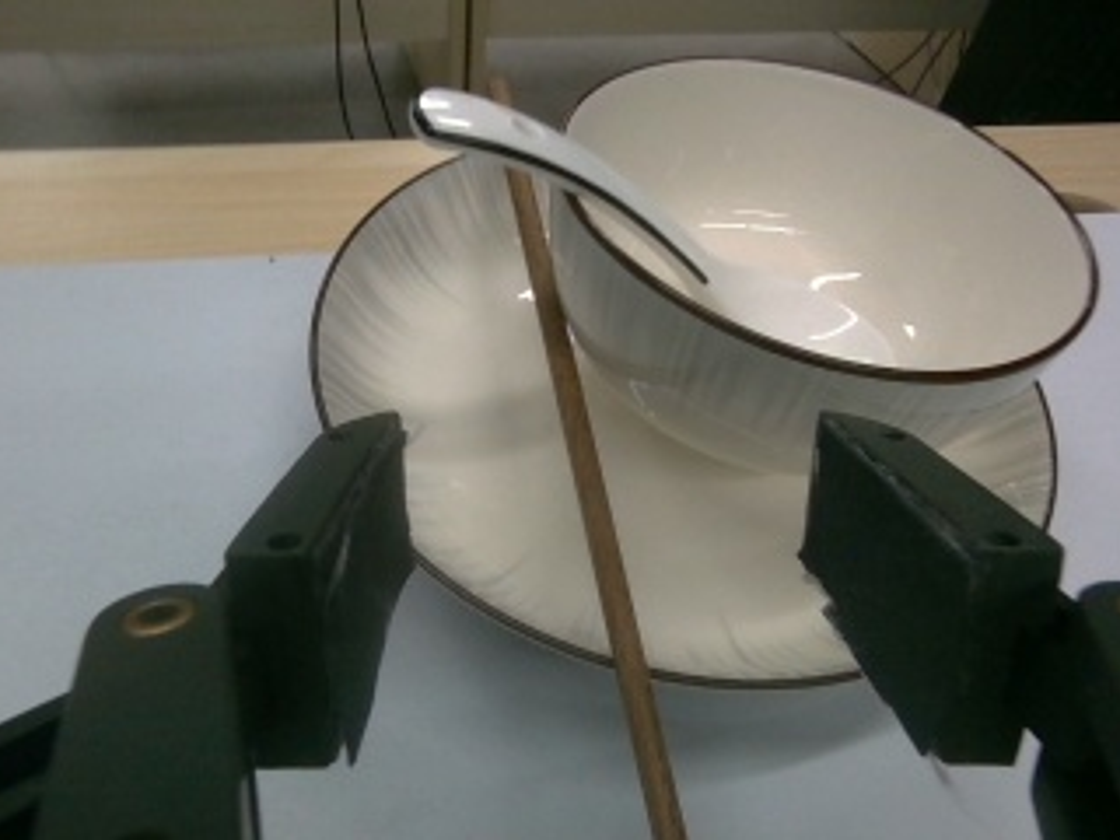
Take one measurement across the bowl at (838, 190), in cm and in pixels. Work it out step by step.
Physical span ≈ 10.9 cm
Edge pixels: (558, 264), (1093, 264)
Span in pixels = 1093 - 558 = 535 px
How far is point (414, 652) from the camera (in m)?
0.162
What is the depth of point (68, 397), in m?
0.196
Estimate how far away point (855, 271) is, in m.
0.193
